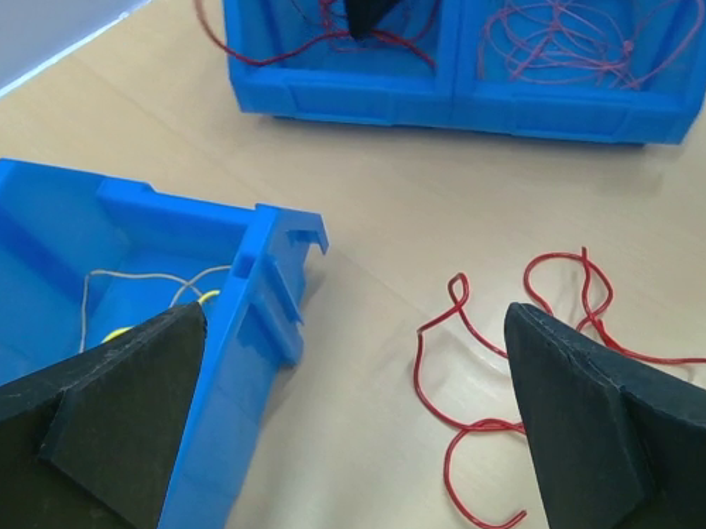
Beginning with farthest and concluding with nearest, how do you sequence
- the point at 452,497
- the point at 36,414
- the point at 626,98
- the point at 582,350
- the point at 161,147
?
the point at 161,147 > the point at 626,98 > the point at 452,497 > the point at 582,350 > the point at 36,414

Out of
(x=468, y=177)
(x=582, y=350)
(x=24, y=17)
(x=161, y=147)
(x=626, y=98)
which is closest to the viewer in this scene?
(x=582, y=350)

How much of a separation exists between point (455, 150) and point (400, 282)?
0.114 meters

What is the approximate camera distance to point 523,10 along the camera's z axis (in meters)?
0.457

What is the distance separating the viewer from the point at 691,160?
14.61 inches

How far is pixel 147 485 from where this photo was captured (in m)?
0.117

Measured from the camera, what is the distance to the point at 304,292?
34.5cm

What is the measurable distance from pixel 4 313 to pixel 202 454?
14.0 centimetres

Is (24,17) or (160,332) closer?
(160,332)

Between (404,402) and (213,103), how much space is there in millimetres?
282

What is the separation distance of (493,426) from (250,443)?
13.1 cm

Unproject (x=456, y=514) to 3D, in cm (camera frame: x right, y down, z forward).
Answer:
(5.3, 12.7, 28.0)

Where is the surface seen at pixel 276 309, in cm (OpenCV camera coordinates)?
(-3.7, 2.2, 26.8)

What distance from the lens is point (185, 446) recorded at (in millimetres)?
209

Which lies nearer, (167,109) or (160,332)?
(160,332)

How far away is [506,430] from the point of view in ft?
0.975

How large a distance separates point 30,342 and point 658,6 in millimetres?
461

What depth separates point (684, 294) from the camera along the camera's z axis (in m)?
0.324

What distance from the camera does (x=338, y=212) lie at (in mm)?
379

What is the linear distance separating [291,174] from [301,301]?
4.04 inches

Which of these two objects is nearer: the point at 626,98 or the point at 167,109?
the point at 626,98

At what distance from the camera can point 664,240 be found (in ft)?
1.125

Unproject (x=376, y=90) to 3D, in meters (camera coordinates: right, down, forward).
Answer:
(0.016, -0.114, 0.361)
